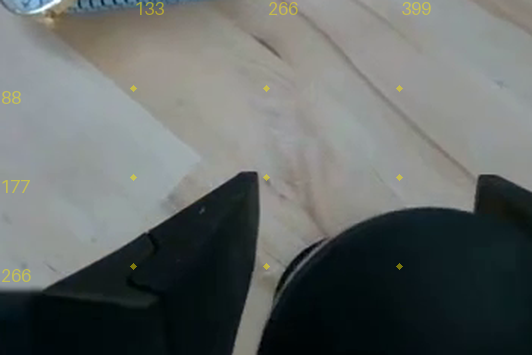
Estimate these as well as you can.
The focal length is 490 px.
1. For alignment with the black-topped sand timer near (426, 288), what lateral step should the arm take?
Right: 0.3 centimeters
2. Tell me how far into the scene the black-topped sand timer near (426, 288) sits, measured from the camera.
About 6.4 centimeters
